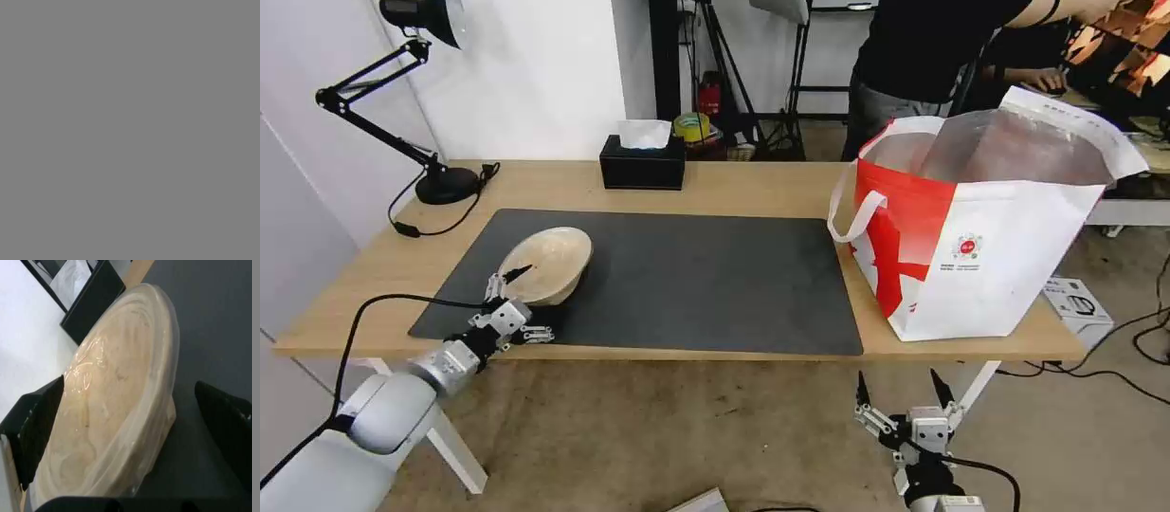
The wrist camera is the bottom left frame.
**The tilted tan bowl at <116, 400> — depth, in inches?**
6.6 in

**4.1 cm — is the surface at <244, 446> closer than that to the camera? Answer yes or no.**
No

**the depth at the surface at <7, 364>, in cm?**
54.8 cm

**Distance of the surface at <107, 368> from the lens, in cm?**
20.0 cm

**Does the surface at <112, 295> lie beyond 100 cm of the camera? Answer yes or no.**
No

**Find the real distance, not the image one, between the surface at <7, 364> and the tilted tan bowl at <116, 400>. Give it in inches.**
21.7 in

